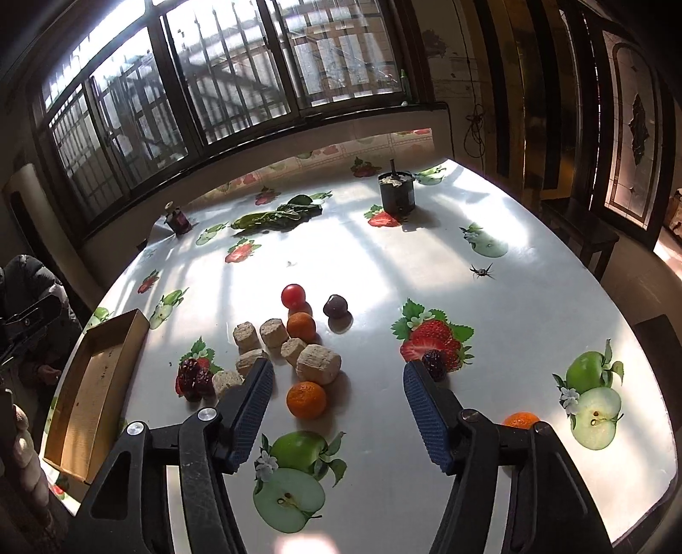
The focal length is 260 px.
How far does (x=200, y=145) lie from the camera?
3.724 feet

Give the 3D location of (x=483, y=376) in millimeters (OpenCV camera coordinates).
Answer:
(120, 67, 182)

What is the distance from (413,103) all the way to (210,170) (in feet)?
3.49

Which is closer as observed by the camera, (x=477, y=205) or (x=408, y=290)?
(x=408, y=290)

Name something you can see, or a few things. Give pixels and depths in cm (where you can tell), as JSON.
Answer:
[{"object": "cardboard box", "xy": [99, 383]}, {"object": "worktop", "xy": [426, 272], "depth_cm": 28.6}, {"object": "dark plum", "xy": [335, 306], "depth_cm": 26.0}, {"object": "red tomato", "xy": [293, 295], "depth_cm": 28.1}]

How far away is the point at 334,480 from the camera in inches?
6.06

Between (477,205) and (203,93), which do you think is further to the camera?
(203,93)

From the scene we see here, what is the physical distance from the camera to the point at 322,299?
0.30m

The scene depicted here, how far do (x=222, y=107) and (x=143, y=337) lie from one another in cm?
130.1

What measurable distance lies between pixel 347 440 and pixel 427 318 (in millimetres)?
134

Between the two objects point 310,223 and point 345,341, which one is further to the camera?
point 310,223

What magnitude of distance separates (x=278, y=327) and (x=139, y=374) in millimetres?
231

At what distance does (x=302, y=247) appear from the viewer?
15.32 inches

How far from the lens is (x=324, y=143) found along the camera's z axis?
1083 millimetres

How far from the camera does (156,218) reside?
1236 millimetres

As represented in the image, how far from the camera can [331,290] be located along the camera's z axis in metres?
0.30

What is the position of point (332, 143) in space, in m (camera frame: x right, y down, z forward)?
(-0.021, -0.707, 1.085)

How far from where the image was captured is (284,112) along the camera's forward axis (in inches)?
42.81
